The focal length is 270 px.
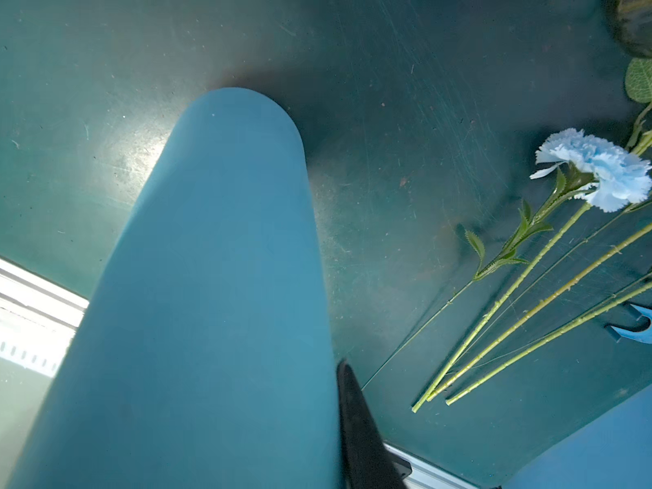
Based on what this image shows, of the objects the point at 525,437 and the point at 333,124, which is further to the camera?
the point at 525,437

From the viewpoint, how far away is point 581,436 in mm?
444

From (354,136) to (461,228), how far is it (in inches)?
5.45

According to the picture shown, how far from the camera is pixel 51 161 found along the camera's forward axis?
8.73 inches

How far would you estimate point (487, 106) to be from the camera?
0.755 feet

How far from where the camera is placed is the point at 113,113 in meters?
0.21

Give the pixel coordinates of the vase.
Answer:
[210, 296]

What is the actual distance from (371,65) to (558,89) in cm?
15.7

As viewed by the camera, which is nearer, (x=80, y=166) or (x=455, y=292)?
(x=80, y=166)

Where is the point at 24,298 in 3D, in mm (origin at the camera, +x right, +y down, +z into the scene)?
(-316, 53, 274)

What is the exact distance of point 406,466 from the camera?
43.2 cm

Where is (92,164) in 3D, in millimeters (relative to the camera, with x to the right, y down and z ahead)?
(-203, -65, 225)

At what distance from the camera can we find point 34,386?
31.6 centimetres

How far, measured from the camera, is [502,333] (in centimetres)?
34.2

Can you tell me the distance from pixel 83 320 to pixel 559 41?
326 millimetres

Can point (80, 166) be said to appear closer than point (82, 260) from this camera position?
Yes

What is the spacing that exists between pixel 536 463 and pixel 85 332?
651 mm

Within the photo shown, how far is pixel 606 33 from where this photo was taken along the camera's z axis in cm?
21.4
